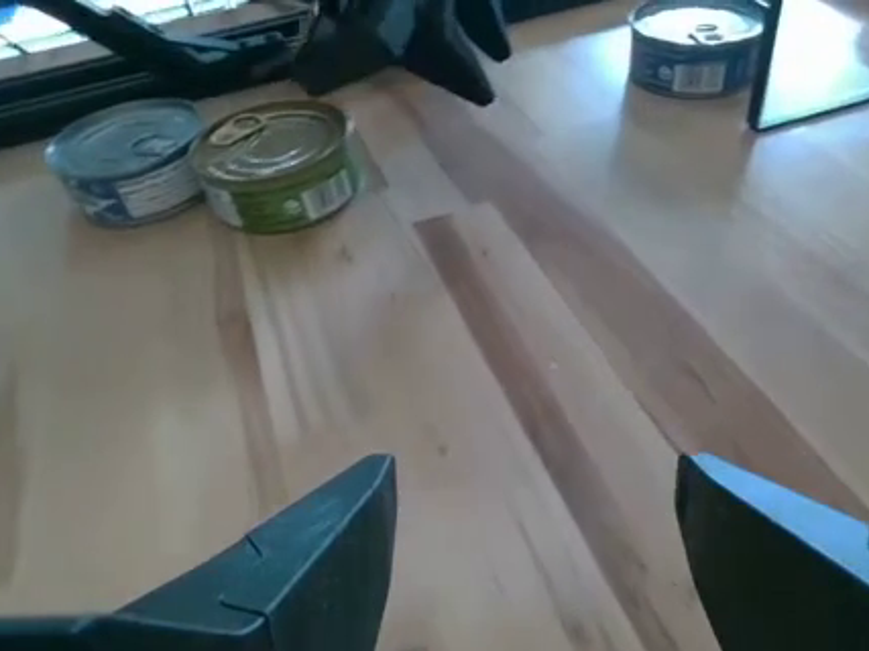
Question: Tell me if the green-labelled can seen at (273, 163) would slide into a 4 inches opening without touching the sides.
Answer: yes

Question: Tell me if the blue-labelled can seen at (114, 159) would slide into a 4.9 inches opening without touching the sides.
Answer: yes

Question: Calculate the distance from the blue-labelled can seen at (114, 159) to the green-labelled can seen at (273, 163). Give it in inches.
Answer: 3.7 inches

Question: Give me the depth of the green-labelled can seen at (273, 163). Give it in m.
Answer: 0.332 metres

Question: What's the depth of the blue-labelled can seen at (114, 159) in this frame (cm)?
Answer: 35.0 centimetres

